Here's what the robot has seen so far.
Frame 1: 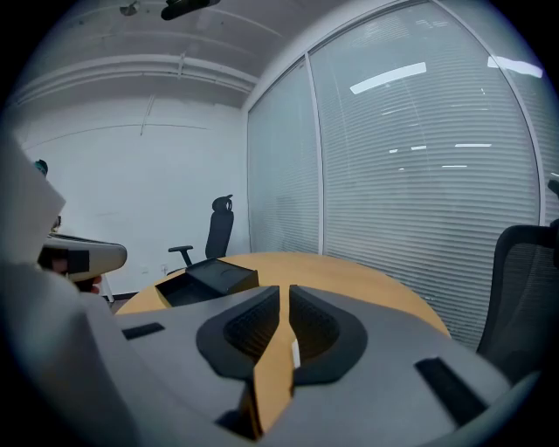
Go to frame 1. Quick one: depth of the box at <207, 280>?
0.365 m.
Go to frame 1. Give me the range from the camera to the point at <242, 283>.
0.356 m.
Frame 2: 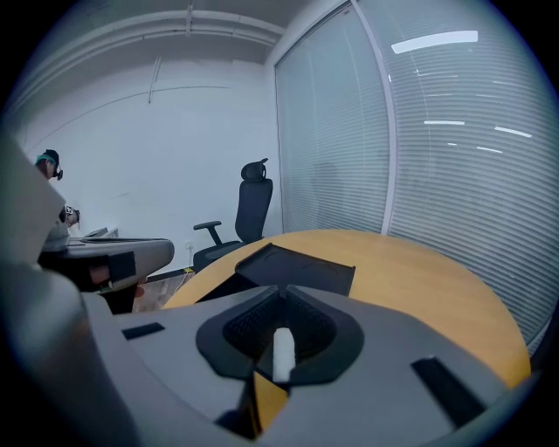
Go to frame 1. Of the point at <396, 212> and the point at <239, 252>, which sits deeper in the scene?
The point at <239, 252>.
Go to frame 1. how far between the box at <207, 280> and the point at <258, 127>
1.619 m.
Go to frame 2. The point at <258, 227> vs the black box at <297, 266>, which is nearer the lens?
The black box at <297, 266>.
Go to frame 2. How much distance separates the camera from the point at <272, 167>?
1.390 m.
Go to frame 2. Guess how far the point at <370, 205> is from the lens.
0.655 m.
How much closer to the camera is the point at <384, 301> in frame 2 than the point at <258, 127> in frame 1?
1.089 m.
